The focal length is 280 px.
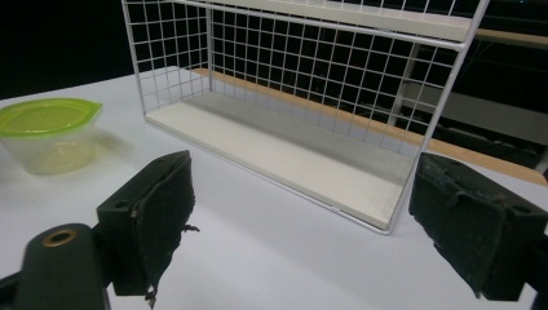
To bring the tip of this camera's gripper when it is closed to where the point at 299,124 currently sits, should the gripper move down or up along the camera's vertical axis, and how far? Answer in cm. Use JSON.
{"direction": "up", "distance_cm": 5.6}

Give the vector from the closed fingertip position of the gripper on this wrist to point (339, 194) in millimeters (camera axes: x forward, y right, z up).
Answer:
(208, 66, -39)

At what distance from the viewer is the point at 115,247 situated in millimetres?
64

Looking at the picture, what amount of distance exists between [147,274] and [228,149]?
32.1cm

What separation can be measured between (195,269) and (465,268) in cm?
21.7

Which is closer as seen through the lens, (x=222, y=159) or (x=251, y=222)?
(x=251, y=222)

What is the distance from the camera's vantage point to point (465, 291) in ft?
0.795

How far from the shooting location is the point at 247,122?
18.06 inches

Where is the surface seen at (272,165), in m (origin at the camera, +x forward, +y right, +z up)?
(0.359, -0.002, -0.014)

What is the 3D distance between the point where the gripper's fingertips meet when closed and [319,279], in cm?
16.8

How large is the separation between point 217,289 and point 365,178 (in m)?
0.216

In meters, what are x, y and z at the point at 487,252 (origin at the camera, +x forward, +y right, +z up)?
(0.065, 0.050, -0.023)

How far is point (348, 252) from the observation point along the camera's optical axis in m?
0.270

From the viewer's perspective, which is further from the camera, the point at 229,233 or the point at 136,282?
the point at 229,233

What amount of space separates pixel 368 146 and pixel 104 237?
40.1cm

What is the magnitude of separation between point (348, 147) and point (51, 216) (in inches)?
14.30

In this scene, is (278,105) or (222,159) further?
(278,105)

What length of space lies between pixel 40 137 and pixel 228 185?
20.0 centimetres

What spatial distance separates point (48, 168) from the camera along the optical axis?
1.055 feet

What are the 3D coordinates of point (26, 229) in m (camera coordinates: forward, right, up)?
(0.262, -0.232, -0.070)

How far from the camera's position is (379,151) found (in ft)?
1.338

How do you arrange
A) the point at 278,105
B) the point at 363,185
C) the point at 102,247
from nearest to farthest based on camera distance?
the point at 102,247, the point at 363,185, the point at 278,105

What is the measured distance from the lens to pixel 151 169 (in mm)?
81

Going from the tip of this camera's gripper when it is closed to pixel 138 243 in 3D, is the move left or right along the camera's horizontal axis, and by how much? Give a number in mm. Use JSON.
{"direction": "left", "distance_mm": 40}

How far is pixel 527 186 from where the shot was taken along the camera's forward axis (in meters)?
0.391

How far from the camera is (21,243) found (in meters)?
0.248

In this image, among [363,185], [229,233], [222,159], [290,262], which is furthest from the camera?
[222,159]
